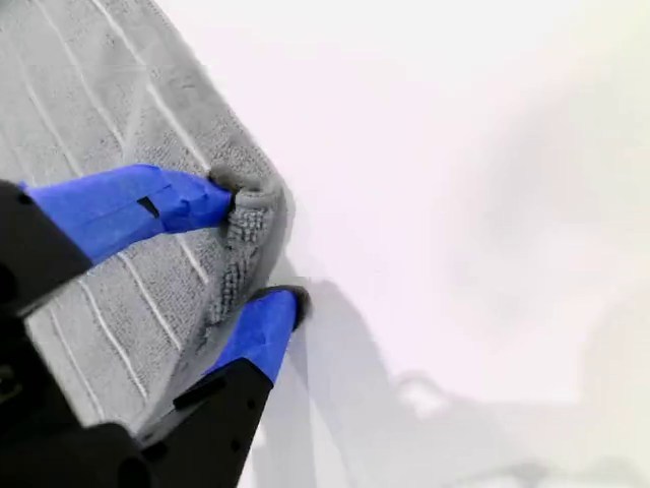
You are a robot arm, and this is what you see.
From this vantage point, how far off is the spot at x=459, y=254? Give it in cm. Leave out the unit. 11.6
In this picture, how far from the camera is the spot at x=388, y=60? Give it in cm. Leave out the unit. 12.4
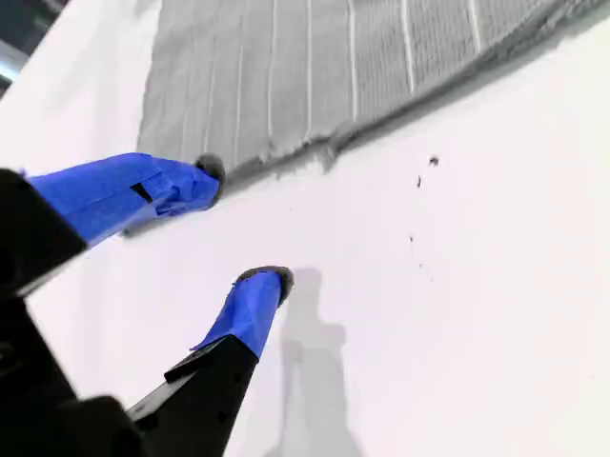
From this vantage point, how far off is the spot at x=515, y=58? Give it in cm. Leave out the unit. 13.5
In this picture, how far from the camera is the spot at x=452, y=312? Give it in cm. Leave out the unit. 12.6
